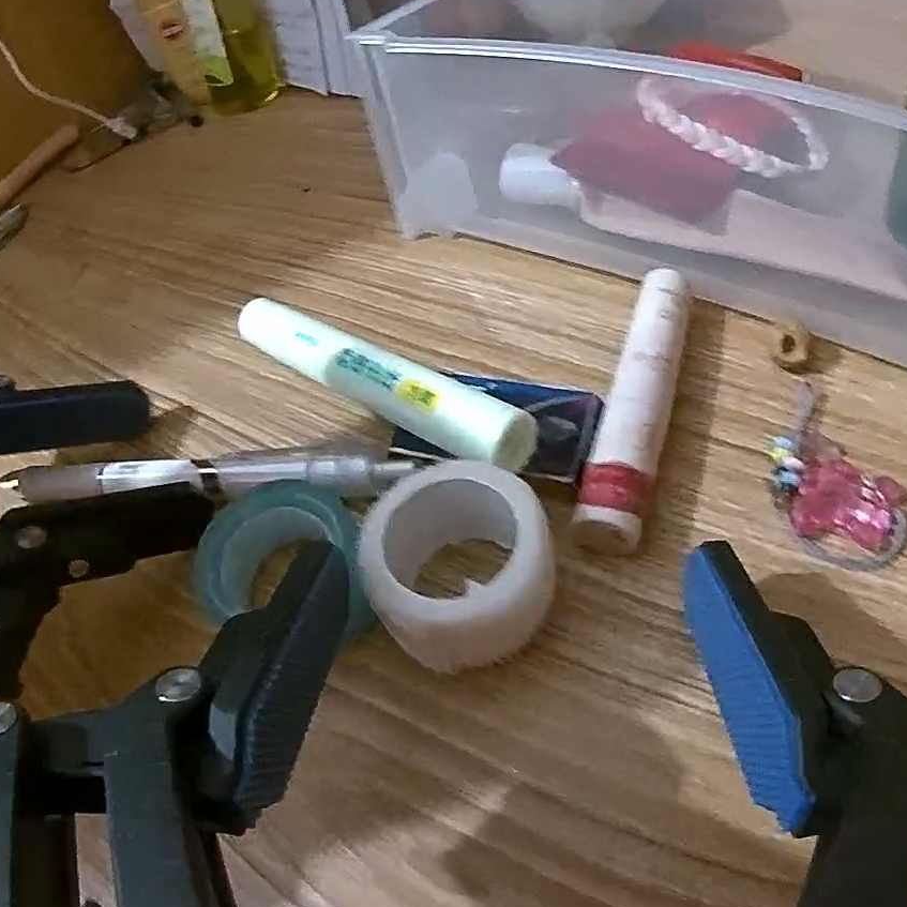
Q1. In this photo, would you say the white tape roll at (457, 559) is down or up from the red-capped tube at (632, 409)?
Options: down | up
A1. down

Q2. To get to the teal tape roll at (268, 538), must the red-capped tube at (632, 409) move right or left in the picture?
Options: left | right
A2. left

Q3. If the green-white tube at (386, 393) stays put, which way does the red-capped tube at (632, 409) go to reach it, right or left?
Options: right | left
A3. left

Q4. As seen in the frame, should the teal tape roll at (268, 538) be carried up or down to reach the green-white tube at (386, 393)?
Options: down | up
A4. up

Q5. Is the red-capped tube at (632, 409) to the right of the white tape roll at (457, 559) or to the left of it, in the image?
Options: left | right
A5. right

